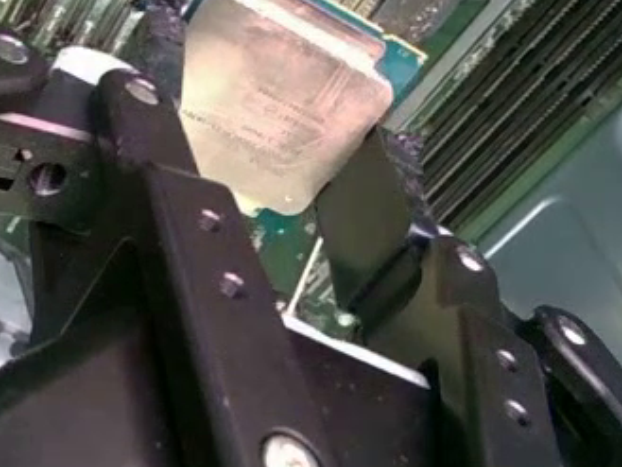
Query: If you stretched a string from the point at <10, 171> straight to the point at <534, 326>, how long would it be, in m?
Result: 0.081
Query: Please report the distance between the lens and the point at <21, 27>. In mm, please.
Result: 203
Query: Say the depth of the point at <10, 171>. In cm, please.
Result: 9.7
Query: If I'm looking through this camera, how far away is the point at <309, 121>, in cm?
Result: 14.8
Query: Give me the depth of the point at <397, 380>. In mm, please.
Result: 95
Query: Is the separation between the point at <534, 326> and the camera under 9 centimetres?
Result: No
